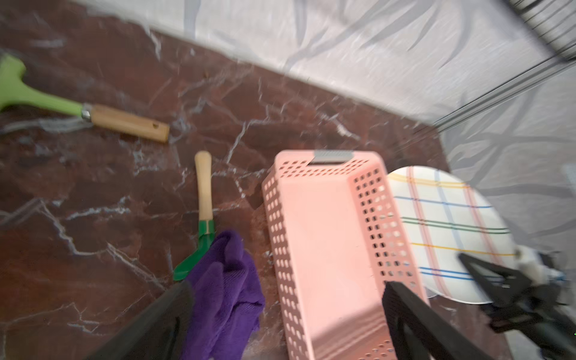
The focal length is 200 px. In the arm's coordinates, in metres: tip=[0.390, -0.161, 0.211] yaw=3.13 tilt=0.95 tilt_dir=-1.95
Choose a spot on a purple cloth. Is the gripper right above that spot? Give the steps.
Purple cloth: at (231, 268)
Where the gripper would land: (229, 280)
Error right in the picture ≈ 0.003 m
Error up in the picture ≈ 0.010 m
Picture right, in the arm's axes = (cos(yaw), sin(yaw)) = (cos(3.13), sin(3.13)) = (-1.000, 0.012)
Picture up, in the arm's axes = (-sin(yaw), cos(yaw)) = (-0.012, -1.000)
Move = error right · picture right + error up · picture up = 0.003 · (-1.000, 0.012) + 0.010 · (-0.012, -1.000) = (-0.003, -0.010) m
Target = tip + move = (0.390, -0.161) + (-0.003, -0.010) = (0.387, -0.171) m
Distance to move = √((-0.003)² + (-0.010)²) = 0.010 m
Lined up (within 0.02 m)? 0.010 < 0.02, so yes
